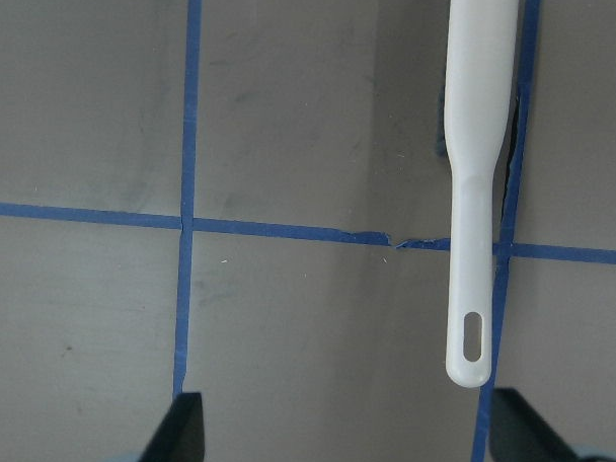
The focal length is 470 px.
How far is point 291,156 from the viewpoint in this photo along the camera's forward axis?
347 millimetres

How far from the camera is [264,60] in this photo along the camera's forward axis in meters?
0.341

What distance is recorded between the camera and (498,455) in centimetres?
13.9

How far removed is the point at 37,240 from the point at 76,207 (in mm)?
43

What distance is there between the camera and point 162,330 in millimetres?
373

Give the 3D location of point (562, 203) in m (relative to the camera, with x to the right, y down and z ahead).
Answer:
(0.182, -0.020, 0.332)

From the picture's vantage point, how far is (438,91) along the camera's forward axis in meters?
0.332

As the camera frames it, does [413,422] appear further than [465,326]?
Yes

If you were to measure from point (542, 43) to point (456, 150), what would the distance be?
0.116 metres

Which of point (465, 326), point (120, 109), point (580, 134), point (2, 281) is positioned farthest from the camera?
point (2, 281)

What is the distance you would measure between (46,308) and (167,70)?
0.214 m

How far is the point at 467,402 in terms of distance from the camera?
358 mm

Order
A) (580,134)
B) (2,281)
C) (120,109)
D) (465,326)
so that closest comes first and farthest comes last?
1. (465,326)
2. (580,134)
3. (120,109)
4. (2,281)

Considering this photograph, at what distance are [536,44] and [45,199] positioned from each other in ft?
1.254

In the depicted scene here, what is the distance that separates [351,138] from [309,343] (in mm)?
160

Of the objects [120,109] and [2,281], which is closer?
[120,109]

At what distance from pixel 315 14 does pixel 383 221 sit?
15.6 centimetres

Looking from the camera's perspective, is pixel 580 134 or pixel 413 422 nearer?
pixel 580 134

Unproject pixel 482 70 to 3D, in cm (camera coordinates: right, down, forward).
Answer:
(10.4, -9.5, 27.6)

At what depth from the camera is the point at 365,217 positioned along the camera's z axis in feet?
1.141

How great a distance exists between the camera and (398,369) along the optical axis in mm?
360

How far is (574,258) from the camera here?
33.6 centimetres

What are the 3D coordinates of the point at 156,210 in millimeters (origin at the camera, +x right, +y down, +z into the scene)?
(-116, -16, 362)
